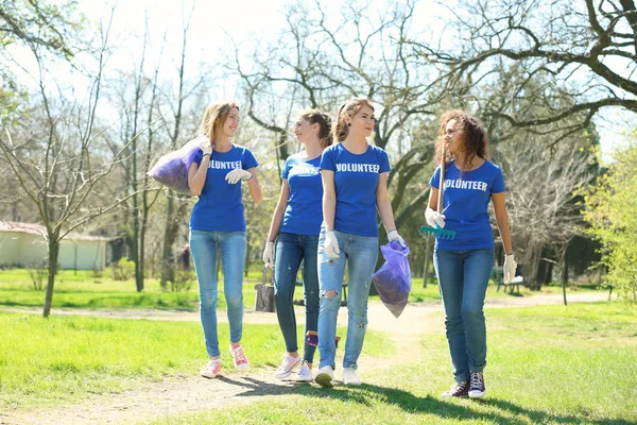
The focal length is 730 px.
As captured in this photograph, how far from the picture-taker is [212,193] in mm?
6004

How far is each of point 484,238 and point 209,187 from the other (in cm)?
225

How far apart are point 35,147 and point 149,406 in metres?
9.99

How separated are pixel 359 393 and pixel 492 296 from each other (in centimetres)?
2383

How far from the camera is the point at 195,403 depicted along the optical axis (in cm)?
495

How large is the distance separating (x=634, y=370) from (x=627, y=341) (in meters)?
5.63

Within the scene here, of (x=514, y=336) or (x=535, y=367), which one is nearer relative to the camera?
(x=535, y=367)

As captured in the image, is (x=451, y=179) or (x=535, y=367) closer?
(x=451, y=179)

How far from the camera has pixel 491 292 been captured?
3092 cm

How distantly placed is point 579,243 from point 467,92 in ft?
99.7

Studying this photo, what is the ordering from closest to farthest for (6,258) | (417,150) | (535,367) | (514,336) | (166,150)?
1. (535,367)
2. (514,336)
3. (166,150)
4. (417,150)
5. (6,258)

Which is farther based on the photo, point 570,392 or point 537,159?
point 537,159

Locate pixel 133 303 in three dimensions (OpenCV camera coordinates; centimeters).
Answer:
(-460, 225, 1811)

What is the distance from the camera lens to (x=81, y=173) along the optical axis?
974 cm

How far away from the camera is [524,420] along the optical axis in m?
4.61

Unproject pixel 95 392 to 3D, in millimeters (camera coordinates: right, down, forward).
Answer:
(-1617, 1302, 5281)

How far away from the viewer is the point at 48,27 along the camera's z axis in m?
13.1

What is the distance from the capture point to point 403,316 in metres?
17.9

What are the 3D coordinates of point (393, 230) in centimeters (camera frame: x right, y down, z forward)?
(56, 13, 543)

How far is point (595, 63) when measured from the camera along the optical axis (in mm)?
12133

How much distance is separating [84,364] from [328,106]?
603 inches

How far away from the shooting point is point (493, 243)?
541 centimetres

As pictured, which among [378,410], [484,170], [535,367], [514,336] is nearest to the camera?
[378,410]
